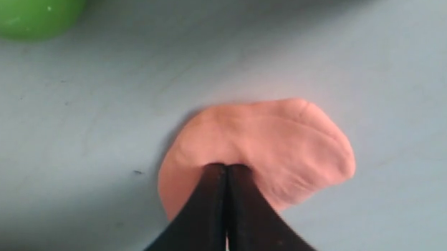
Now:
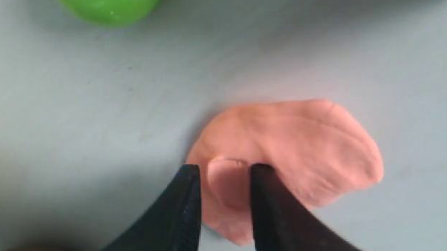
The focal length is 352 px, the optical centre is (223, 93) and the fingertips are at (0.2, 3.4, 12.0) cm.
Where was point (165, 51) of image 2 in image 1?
[100, 63]
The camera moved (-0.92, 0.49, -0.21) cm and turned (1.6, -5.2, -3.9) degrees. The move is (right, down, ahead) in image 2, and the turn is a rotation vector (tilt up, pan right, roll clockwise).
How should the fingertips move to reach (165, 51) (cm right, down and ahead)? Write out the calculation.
Match in image 1: (100, 63)
Lens distortion: small
With the camera's turn undone = (100, 63) rotated by (-1.6, 5.2, 3.9) degrees = (137, 67)
Parallax in x = 137 − 165 = -28 px
Pixels from centre = 137 − 223 = -86 px
Depth = (focal length × move right − pixels from centre × move ahead) ÷ parallax = (352 × (-0.92) − (-86) × (-0.21)) ÷ (-28) = (-323.84 − 18.06) ÷ (-28) = -341.9 ÷ (-28) = 12.2 cm
Right of the camera = (x − centre x) × depth ÷ focal length = (165 − 223) × 12.2 ÷ 352 = -2.0 cm
Down from the camera = (y − centre y) × depth ÷ focal length = (51 − 93) × 12.2 ÷ 352 = -1.5 cm
Offset = (right, down, depth) − fingertips = (-2.0, -1.5, 12.2) − (0.2, 3.4, 12.0) = (-2.2, -4.9, 0.2) cm
Would closing now pinch that exact spot? no
